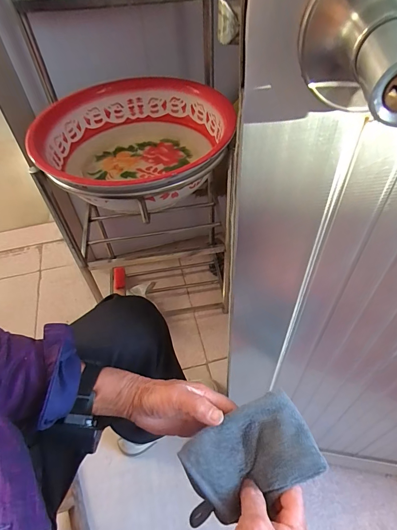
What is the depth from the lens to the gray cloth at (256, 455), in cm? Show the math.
Opposite edges: (189, 523), (322, 453)
Actual size across the line of sight ≈ 16.9 cm
Apparent size = √((322 − 189)² + (523 − 453)²) = 150 px
Focal length ≈ 330 px
Depth = focal length × actual size ÷ apparent size = 330 × 16.9 ÷ 150 = 37.2 cm
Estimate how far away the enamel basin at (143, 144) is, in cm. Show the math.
Opposite edges: (25, 135), (234, 135)
Actual size across the line of sight ≈ 43.0 cm
Apparent size = 234 − 25 = 209 px
Depth = focal length × actual size ÷ apparent size = 330 × 43.0 ÷ 209 = 67.9 cm
